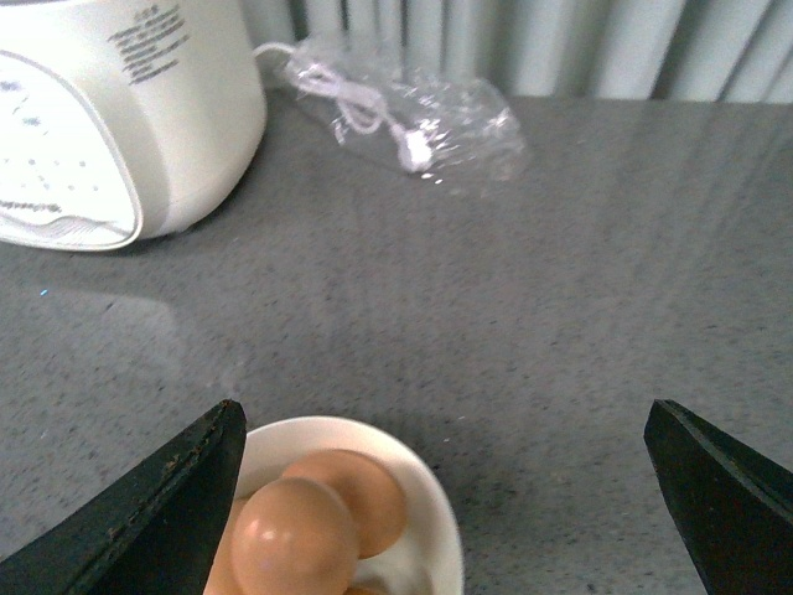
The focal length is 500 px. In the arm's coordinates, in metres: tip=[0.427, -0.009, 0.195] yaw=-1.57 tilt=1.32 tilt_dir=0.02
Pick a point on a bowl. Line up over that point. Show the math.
Bowl: at (423, 564)
Going straight down, the gripper lands: below the picture
Error right in the picture ≈ -0.002 m
Error up in the picture ≈ 0.012 m
Picture right, in the arm's axes = (cos(yaw), sin(yaw)) = (cos(-1.57), sin(-1.57)) = (0.001, -1.000)
Picture up, in the arm's axes = (-sin(yaw), cos(yaw)) = (1.000, 0.001)
Move = error right * picture right + error up * picture up = -0.002 * (0.001, -1.000) + 0.012 * (1.000, 0.001) = (0.012, 0.002) m
Goal = tip + move = (0.427, -0.009) + (0.012, 0.002) = (0.439, -0.007) m
Length of the move = sqrt(0.012^2 + 0.002^2) = 0.012 m
Lined up before moving (within 0.02 m)? 0.012 < 0.02, so yes
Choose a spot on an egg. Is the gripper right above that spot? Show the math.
Egg: at (295, 539)
Going straight down, the gripper lands: below the picture
Error right in the picture ≈ -0.043 m
Error up in the picture ≈ 0.002 m
Picture right, in the arm's axes = (cos(yaw), sin(yaw)) = (cos(-1.57), sin(-1.57)) = (0.001, -1.000)
Picture up, in the arm's axes = (-sin(yaw), cos(yaw)) = (1.000, 0.001)
Move = error right * picture right + error up * picture up = -0.043 * (0.001, -1.000) + 0.002 * (1.000, 0.001) = (0.002, 0.043) m
Goal = tip + move = (0.427, -0.009) + (0.002, 0.043) = (0.429, 0.034) m
Length of the move = sqrt(0.002^2 + 0.043^2) = 0.043 m
Lined up (within 0.02 m)? 0.043 >= 0.02, so no
